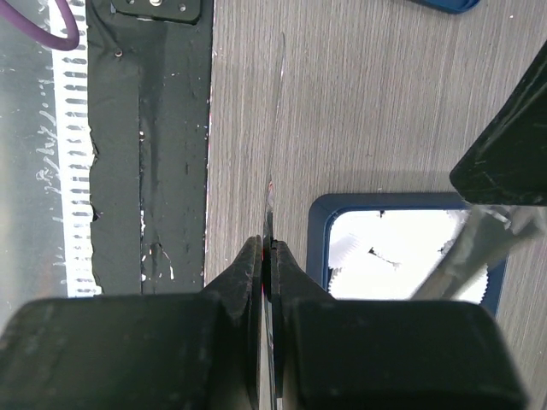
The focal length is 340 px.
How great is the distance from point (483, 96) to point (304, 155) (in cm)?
19.4

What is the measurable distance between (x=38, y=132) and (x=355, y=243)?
0.30 metres

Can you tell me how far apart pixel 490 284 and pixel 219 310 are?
383mm

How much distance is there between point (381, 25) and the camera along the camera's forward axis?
306 mm

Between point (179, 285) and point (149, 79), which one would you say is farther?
point (179, 285)

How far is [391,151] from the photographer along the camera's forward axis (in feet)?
1.10

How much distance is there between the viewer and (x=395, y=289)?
0.34m

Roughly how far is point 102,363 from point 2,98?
1.076 ft

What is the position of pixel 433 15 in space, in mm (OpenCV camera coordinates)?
(149, -177, 311)

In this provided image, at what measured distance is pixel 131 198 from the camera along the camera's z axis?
306 millimetres

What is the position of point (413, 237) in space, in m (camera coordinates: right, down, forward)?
(0.135, 0.032, 0.326)

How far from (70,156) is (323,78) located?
0.24 meters

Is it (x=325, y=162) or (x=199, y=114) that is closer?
(x=199, y=114)

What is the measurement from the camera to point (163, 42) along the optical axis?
281 mm

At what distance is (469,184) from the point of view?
100 millimetres

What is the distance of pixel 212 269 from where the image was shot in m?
0.34

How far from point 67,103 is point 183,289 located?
0.20 m

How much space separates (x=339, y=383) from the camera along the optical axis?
36mm

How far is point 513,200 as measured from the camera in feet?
0.30

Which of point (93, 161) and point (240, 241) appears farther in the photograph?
point (240, 241)

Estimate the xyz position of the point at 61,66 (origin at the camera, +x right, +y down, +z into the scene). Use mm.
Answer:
(-176, -114, 273)

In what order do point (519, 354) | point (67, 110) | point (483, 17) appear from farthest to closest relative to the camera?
point (519, 354) > point (483, 17) > point (67, 110)

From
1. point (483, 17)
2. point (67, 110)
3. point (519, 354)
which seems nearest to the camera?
point (67, 110)
